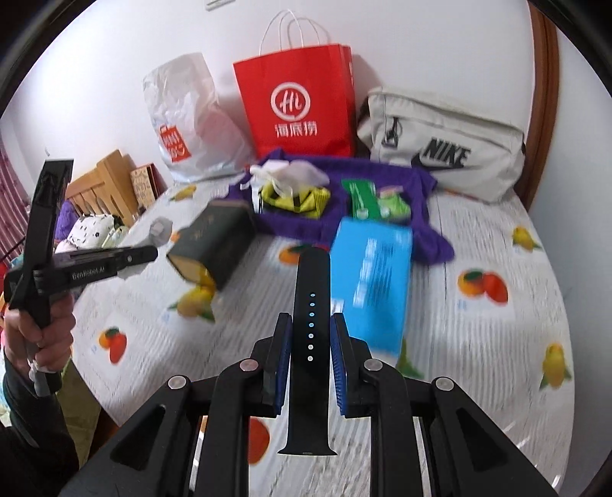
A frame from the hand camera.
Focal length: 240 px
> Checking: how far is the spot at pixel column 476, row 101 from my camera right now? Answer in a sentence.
The spot at pixel column 476, row 101 has a depth from the camera of 361 mm.
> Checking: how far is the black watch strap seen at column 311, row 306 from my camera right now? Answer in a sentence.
The black watch strap seen at column 311, row 306 has a depth from the camera of 124 mm.
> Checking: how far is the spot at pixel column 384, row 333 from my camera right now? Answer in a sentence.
The spot at pixel column 384, row 333 has a depth from the camera of 180 mm.
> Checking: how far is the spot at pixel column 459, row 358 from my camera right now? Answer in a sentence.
The spot at pixel column 459, row 358 has a depth from the camera of 198 mm.
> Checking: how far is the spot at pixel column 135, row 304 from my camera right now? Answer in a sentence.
The spot at pixel column 135, row 304 has a depth from the camera of 299 mm.
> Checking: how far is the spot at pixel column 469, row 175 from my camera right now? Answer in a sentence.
The spot at pixel column 469, row 175 has a depth from the camera of 347 mm.
